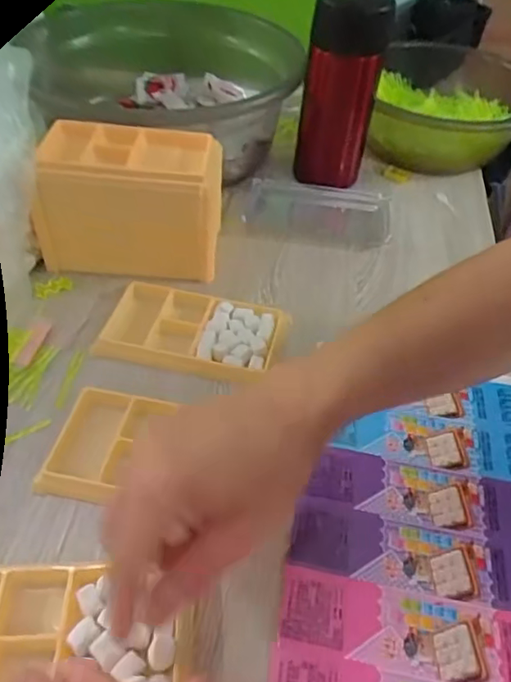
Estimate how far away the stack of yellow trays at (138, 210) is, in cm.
44.3
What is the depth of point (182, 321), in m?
0.408
